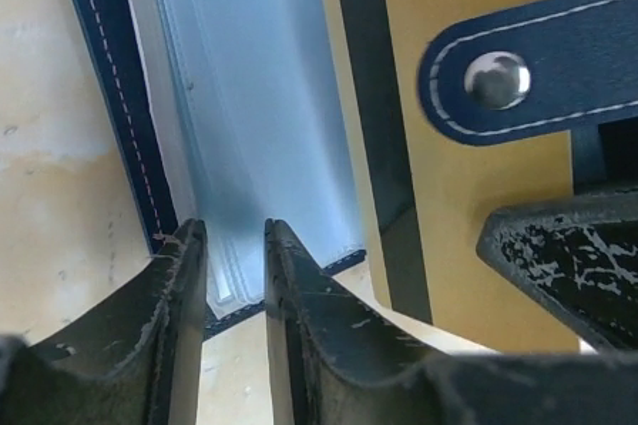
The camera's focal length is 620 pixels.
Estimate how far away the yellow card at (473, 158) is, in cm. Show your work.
Real size ≈ 4.7 cm
Edge pixels: (353, 166), (571, 153)
Apparent size = sqrt((571 - 353)^2 + (166 - 153)^2) = 218 px
Depth = focal length * real size / apparent size = 620 * 4.7 / 218 = 13.4 cm
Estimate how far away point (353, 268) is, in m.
0.173
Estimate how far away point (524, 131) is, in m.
0.100
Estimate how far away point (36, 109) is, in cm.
13.7
